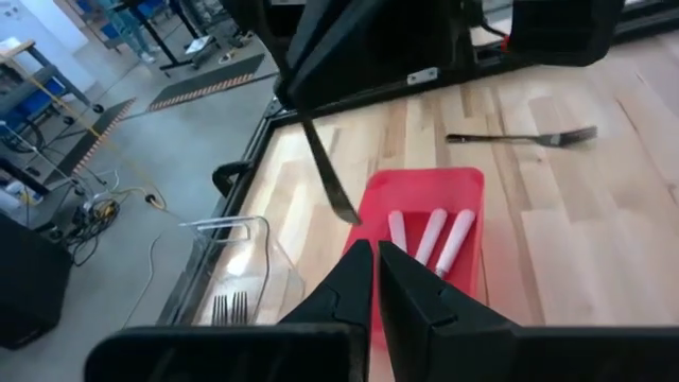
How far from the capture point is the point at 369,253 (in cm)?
9.5

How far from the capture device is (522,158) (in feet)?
1.373

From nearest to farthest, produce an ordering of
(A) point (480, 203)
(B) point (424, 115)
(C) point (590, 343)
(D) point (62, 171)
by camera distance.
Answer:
(C) point (590, 343) < (A) point (480, 203) < (B) point (424, 115) < (D) point (62, 171)

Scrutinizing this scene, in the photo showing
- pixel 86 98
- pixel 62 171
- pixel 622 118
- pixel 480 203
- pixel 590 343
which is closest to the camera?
pixel 590 343

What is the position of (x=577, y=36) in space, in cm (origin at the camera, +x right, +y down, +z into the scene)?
(9.6, -6.4, 13.9)

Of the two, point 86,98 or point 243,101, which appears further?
point 86,98

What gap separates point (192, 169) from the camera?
2.552 m

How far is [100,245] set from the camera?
7.535 feet

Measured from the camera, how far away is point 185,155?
9.015 feet

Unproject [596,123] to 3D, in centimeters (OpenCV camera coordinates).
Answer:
(30.8, -8.5, 41.1)

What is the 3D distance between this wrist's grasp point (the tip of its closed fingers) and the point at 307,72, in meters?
0.072

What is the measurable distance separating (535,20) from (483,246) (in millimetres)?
260

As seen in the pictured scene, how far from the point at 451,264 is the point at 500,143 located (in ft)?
0.628

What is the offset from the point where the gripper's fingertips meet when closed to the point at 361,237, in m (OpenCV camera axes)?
(0.010, 0.027, 0.262)

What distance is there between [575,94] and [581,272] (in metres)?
0.269

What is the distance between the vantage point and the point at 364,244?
0.336 feet

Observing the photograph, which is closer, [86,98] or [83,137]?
[83,137]

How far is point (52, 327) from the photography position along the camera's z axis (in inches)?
73.87

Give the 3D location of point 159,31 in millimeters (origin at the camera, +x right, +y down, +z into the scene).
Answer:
(-2447, -2179, 4555)

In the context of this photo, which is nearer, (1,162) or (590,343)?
(590,343)

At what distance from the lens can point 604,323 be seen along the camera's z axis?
27.8cm

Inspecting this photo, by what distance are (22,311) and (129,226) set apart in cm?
71.7

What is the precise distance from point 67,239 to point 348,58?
3062 millimetres

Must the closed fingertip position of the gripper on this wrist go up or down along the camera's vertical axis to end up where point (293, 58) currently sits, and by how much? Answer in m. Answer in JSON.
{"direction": "up", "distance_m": 0.073}

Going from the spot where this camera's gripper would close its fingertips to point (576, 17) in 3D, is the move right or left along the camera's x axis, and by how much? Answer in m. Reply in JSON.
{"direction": "right", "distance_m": 0.084}

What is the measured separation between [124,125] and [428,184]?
4.204 m

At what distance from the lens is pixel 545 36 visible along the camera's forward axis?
5.78 inches
